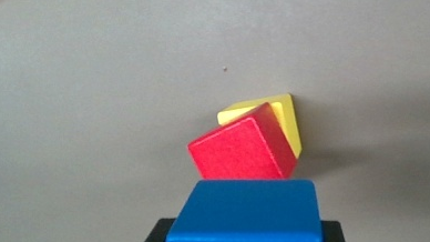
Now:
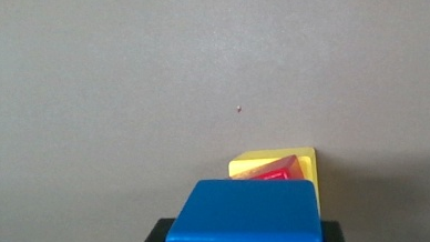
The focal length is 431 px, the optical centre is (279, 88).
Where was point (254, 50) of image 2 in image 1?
[231, 17]
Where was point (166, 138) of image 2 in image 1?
[169, 99]
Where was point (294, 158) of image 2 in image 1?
[267, 104]
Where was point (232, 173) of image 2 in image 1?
[221, 122]
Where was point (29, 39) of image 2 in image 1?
[45, 30]
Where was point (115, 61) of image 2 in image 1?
[118, 41]
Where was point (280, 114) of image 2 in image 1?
[259, 69]
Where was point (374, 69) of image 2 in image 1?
[333, 22]
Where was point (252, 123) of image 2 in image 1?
[237, 79]
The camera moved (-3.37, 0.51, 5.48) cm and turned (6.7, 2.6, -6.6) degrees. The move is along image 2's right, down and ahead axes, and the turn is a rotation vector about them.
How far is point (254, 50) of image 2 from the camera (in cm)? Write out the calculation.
Same point in image 1: (231, 17)
Lens distortion: small
Corrected for the turn = (231, 17) rotated by (-6.7, -2.6, 6.6) degrees = (217, 62)
Shift in x = 217 - 254 = -37 px
Pixels from centre = 217 - 279 = -62 px
Depth = (focal length * move right - pixels from centre * move ahead) / shift = (431 * (-3.37) - (-62) * 5.48) / (-37) = (-1452.47 - (-339.76)) / (-37) = -1112.71 / (-37) = 30.1 cm
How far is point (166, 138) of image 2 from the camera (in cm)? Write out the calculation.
Same point in image 1: (169, 99)
Lens distortion: small
Corrected for the turn = (169, 99) rotated by (-6.7, -2.6, 6.6) degrees = (143, 136)
Shift in x = 143 - 166 = -23 px
Pixels from centre = 143 - 279 = -136 px
Depth = (focal length * move right - pixels from centre * move ahead) / shift = (431 * (-3.37) - (-136) * 5.48) / (-23) = (-1452.47 - (-745.28)) / (-23) = -707.19 / (-23) = 30.7 cm
